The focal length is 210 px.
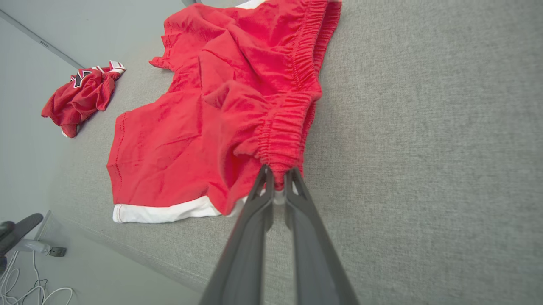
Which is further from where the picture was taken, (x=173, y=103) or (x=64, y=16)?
(x=64, y=16)

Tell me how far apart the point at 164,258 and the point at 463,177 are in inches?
10.31

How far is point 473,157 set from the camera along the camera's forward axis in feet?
0.366

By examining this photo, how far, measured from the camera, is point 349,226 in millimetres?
133

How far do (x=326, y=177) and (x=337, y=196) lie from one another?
0.048ft

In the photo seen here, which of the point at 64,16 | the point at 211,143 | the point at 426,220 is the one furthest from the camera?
the point at 64,16

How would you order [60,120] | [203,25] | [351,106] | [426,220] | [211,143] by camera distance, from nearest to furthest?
[426,220], [351,106], [211,143], [203,25], [60,120]

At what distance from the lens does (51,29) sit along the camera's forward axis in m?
0.876

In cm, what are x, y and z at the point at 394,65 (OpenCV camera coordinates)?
(8.9, -6.3, 15.0)

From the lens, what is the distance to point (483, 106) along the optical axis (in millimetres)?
116

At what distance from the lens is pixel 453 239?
0.107 m

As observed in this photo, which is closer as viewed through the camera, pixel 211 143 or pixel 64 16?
pixel 211 143

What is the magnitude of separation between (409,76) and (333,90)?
0.051 m

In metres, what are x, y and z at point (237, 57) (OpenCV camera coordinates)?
(-0.029, -0.082, 0.180)

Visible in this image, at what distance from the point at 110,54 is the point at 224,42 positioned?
114.1cm

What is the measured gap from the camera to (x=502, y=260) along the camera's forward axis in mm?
96

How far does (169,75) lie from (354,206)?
0.991ft

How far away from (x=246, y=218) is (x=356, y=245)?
9.1cm

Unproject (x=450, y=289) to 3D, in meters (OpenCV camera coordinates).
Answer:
(0.093, 0.072, 0.104)

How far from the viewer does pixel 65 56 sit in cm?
102.1

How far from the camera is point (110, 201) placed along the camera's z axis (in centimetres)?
28.2

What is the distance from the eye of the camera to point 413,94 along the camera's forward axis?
137 mm

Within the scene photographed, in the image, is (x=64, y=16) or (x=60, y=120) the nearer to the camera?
(x=60, y=120)
